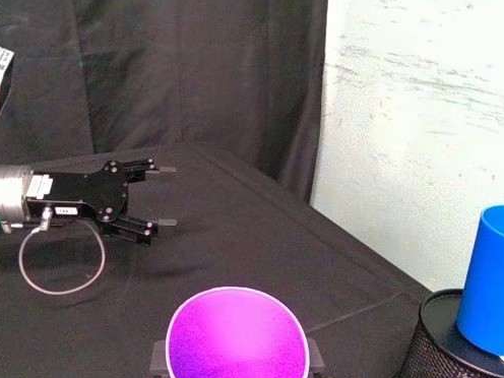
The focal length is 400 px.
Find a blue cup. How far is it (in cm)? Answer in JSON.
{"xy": [494, 317], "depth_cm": 23.8}
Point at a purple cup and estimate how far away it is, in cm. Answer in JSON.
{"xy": [237, 344], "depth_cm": 17.1}
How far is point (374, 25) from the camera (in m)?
0.78
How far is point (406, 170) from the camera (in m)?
0.77
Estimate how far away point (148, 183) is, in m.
0.69
